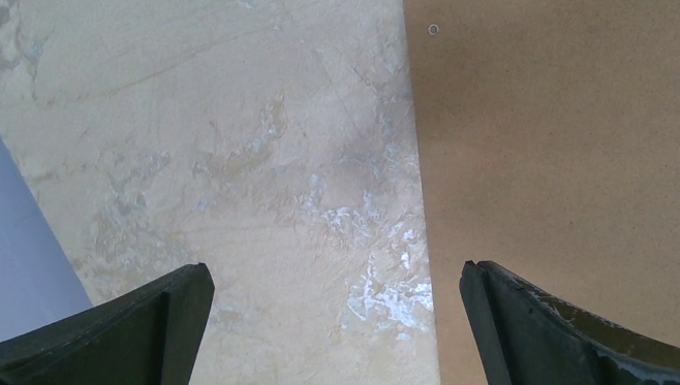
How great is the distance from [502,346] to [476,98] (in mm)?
112

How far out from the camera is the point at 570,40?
6.77 inches

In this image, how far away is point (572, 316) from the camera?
0.302 ft

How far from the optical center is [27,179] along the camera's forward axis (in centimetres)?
31.0

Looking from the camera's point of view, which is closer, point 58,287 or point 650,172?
point 650,172

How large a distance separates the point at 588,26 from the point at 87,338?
0.191m

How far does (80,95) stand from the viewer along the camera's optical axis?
10.69 inches

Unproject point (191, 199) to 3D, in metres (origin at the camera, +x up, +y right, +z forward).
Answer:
(-0.004, -0.087, 0.264)

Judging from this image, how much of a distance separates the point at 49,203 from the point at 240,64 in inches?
7.24

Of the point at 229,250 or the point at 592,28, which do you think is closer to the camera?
the point at 592,28

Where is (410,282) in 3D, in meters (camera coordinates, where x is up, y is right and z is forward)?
(-0.047, 0.037, 0.229)

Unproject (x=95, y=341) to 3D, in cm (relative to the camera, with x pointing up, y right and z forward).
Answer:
(-2.8, -4.6, 8.6)

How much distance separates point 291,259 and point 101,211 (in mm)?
136

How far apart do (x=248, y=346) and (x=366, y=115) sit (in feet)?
0.551

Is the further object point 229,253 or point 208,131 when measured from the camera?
point 229,253

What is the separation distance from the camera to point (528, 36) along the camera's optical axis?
177 mm

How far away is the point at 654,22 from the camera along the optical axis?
16.0 cm

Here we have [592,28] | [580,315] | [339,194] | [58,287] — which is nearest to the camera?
[580,315]

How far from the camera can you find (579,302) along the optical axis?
0.657 ft

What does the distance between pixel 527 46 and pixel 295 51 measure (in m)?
0.105

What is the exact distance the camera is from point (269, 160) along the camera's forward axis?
0.238 metres

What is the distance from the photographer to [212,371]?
0.302 metres

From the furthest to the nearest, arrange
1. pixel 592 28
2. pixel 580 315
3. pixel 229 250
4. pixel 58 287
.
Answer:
1. pixel 58 287
2. pixel 229 250
3. pixel 592 28
4. pixel 580 315
